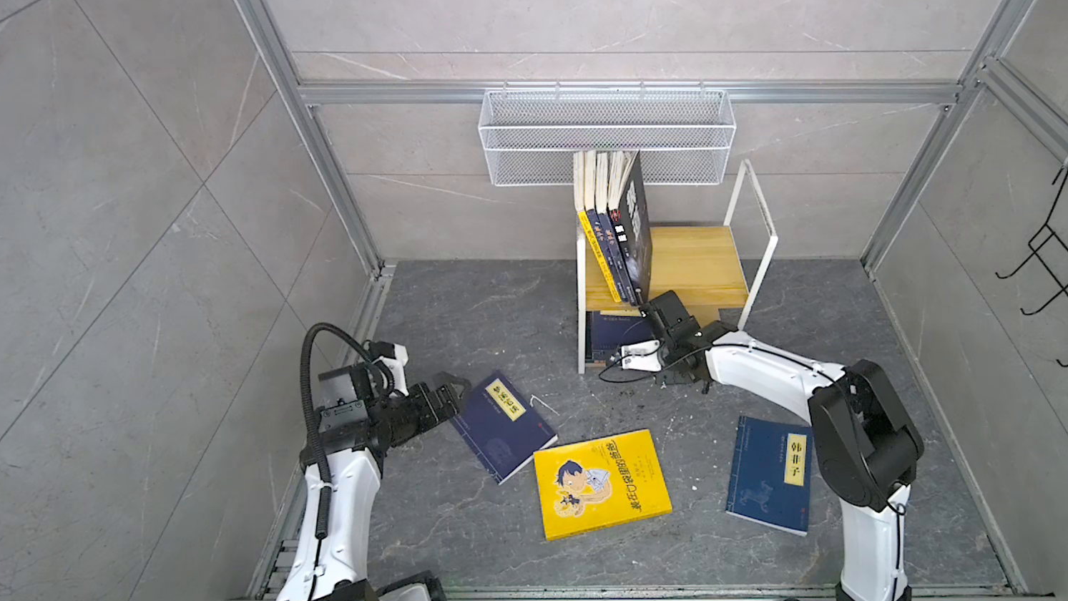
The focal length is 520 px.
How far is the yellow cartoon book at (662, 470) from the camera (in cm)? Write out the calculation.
Edges: (649, 429), (674, 511)
True span ≈ 14.2 cm
Span in the image = √((674 − 649)² + (511 − 429)²) = 86 px
Depth = focal length × true span / span in the image = 520 × 14.2 / 86 = 85.9 cm
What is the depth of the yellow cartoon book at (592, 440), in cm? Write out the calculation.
Edges: (534, 451), (649, 429)
True span ≈ 20.7 cm
Span in the image = √((649 − 534)² + (451 − 429)²) = 117 px
Depth = focal length × true span / span in the image = 520 × 20.7 / 117 = 92.0 cm
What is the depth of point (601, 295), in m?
0.886
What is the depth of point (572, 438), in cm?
95.0
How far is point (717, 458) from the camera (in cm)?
92.2
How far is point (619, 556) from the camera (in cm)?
82.1
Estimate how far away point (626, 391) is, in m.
1.012
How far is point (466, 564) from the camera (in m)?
0.817
